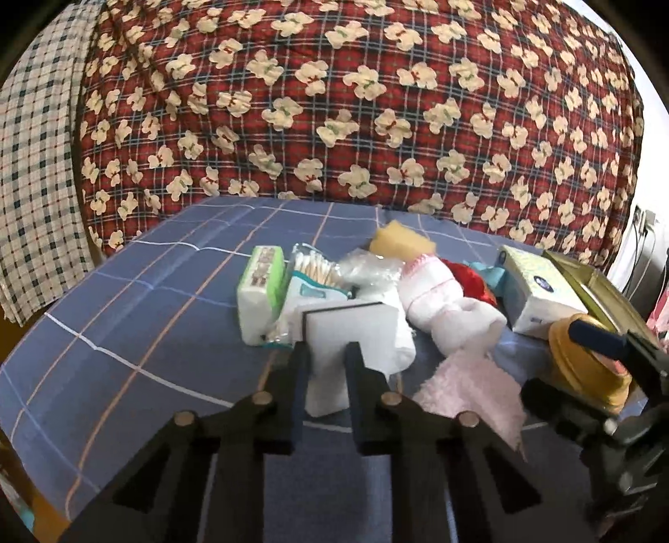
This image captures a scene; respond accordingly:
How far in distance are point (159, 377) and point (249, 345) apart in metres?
0.07

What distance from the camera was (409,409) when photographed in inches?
2.85

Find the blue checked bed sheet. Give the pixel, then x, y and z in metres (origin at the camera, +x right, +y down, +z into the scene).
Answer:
[126, 301], at (-0.196, 0.015, 0.192)

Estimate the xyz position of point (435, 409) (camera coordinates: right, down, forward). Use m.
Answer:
(0.053, 0.061, 0.108)

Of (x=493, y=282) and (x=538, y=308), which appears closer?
(x=538, y=308)

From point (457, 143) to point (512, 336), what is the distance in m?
0.39

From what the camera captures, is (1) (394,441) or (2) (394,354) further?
(2) (394,354)

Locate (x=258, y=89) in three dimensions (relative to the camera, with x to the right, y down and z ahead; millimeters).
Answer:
(-130, -373, 366)

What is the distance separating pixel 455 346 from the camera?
0.15 meters

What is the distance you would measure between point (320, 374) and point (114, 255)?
13.15 inches

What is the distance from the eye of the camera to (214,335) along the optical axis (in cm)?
17.9

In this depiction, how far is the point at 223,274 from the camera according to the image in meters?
0.25

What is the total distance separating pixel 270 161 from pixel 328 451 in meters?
0.50

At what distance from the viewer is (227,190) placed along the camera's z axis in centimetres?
52.4

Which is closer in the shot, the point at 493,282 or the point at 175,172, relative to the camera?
the point at 493,282

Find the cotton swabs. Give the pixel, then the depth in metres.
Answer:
(314, 270), 0.199 metres

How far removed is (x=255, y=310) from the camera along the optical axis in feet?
0.51

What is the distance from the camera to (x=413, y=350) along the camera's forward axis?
0.16m

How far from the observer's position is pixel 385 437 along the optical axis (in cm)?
6.5
